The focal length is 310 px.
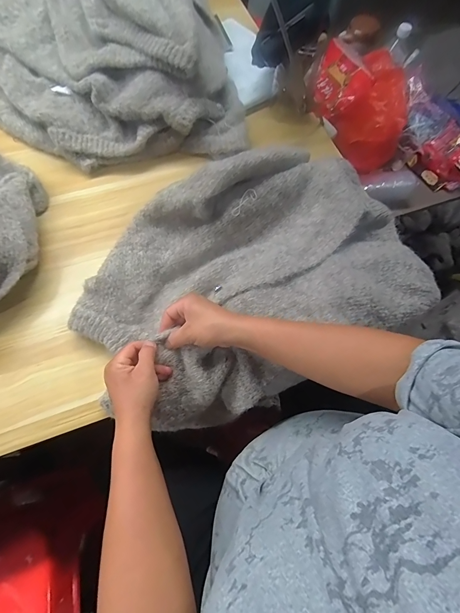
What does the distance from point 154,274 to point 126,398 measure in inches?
7.91

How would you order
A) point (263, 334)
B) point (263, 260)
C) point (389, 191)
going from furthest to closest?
point (389, 191) → point (263, 260) → point (263, 334)

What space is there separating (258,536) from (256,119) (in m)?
0.745

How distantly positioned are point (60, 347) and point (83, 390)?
0.270 ft

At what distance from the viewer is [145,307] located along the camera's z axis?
0.484m

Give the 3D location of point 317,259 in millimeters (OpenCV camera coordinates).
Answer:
(139, -75, 491)

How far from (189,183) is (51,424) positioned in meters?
0.399

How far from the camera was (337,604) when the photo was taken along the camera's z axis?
0.613ft

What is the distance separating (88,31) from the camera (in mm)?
549

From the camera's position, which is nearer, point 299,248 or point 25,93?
point 299,248

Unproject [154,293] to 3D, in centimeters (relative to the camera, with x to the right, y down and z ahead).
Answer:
(-12.0, -2.1, 49.3)

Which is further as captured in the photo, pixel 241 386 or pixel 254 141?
pixel 254 141

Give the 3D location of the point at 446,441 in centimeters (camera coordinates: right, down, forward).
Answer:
(15.8, 9.8, 22.5)

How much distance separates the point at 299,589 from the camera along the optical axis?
21.2cm

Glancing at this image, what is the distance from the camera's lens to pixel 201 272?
1.595 ft

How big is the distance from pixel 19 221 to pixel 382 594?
1.983 feet

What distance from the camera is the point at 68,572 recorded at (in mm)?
554

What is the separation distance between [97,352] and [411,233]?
1395mm

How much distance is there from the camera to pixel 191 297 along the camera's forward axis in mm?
408

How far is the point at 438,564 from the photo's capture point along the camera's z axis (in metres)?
0.176

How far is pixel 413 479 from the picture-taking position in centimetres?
21.5

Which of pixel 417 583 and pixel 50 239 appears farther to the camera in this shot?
pixel 50 239

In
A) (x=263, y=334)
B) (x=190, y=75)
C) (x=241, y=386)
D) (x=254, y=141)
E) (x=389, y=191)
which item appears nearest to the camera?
(x=263, y=334)
